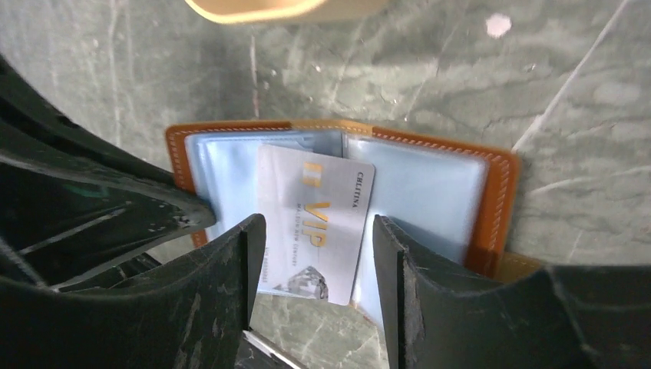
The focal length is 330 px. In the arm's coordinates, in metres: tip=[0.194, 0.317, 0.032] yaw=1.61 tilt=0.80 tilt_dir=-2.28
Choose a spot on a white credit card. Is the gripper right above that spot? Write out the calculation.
White credit card: at (315, 186)
Where the gripper would land: (331, 217)
Gap right in the picture ≈ -0.007 m
Gap up in the picture ≈ 0.015 m
Picture right, in the arm's axes = (cos(yaw), sin(yaw)) = (cos(1.61), sin(1.61)) = (-0.039, 0.999)
Picture up, in the arm's axes = (-sin(yaw), cos(yaw)) = (-0.999, -0.039)
Move = gap right × picture right + gap up × picture up = -0.007 × (-0.039, 0.999) + 0.015 × (-0.999, -0.039) = (-0.015, -0.008) m
New position = tip + move = (0.194, 0.317) + (-0.015, -0.008) = (0.179, 0.309) m
Distance to move = √((-0.015)² + (-0.008)²) = 0.017 m
Lined up (within 0.02 m)? 0.017 < 0.02, so yes
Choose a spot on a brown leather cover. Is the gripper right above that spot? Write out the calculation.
Brown leather cover: at (496, 207)
Where the gripper would land: (331, 217)
Gap right in the picture ≈ 0.066 m
Gap up in the picture ≈ 0.019 m
Picture right, in the arm's axes = (cos(yaw), sin(yaw)) = (cos(1.61), sin(1.61)) = (-0.039, 0.999)
Picture up, in the arm's axes = (-sin(yaw), cos(yaw)) = (-0.999, -0.039)
Move = gap right × picture right + gap up × picture up = 0.066 × (-0.039, 0.999) + 0.019 × (-0.999, -0.039) = (-0.022, 0.065) m
New position = tip + move = (0.194, 0.317) + (-0.022, 0.065) = (0.172, 0.382) m
Distance to move = √((-0.022)² + 0.065²) = 0.069 m
Lined up (within 0.02 m)? 0.069 ≥ 0.02, so no
